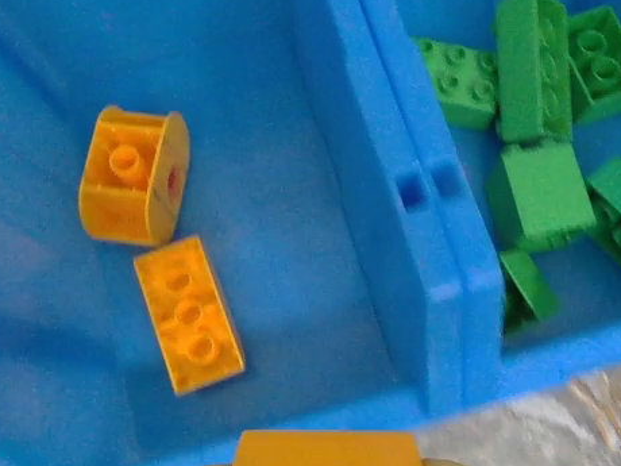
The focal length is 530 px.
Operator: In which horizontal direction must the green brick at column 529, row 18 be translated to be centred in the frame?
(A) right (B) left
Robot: B
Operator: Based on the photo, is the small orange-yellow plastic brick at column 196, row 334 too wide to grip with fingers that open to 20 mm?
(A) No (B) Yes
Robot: B
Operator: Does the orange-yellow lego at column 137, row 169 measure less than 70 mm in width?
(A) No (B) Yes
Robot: B
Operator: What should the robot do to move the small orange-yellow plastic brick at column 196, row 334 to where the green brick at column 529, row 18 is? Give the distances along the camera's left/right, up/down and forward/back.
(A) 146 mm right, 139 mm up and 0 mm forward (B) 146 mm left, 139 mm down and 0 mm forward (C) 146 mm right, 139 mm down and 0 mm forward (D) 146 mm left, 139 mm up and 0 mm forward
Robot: A
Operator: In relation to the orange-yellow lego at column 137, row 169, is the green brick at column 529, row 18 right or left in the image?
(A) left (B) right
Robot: B
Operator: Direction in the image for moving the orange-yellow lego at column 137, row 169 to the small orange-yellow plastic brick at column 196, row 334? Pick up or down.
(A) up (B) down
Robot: B
